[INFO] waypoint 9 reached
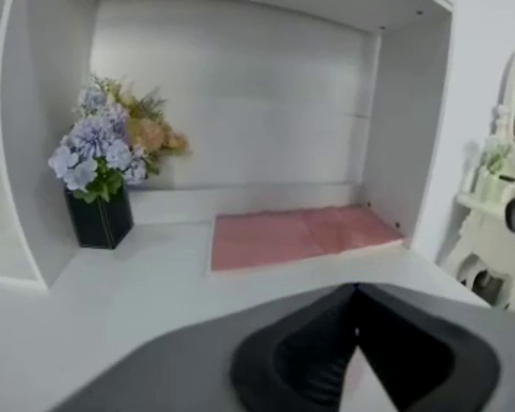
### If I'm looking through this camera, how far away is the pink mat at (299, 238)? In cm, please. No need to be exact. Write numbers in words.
Forty-four centimetres.

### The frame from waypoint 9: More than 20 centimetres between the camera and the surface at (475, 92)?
Yep.

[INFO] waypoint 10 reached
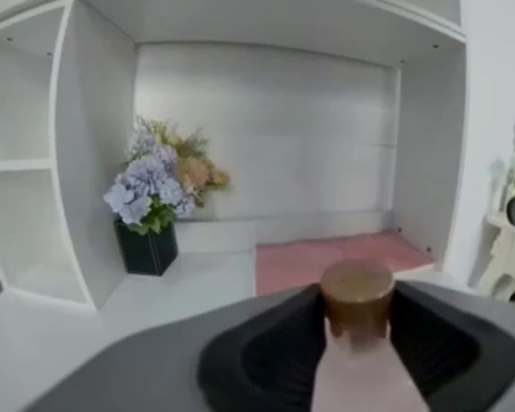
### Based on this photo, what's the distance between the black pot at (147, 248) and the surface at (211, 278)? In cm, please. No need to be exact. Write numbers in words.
Fourteen centimetres.

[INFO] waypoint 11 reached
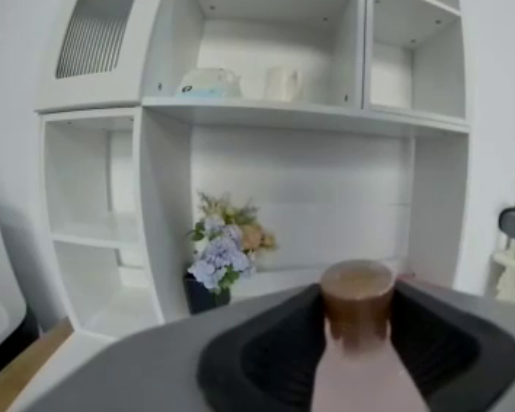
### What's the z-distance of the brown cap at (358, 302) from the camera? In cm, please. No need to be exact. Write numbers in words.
Nine centimetres.

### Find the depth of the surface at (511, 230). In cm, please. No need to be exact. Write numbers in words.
Eleven centimetres.

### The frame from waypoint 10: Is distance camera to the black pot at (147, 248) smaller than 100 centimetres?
Yep.

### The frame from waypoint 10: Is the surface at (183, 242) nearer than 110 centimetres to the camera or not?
Yep.

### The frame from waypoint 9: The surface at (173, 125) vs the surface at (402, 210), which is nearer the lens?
The surface at (402, 210).

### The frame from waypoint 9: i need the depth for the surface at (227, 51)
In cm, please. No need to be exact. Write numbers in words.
Forty-two centimetres.

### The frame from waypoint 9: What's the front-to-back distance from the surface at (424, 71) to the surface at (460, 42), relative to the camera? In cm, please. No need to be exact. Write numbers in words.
Ten centimetres.

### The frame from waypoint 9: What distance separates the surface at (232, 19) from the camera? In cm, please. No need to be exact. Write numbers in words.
Thirty-nine centimetres.

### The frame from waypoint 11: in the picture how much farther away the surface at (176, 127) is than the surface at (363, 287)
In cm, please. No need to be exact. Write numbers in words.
Forty-three centimetres.

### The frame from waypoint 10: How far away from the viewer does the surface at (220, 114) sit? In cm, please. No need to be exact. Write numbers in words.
Fifty centimetres.

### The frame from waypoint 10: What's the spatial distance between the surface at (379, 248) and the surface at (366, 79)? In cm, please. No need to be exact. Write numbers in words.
Forty-four centimetres.

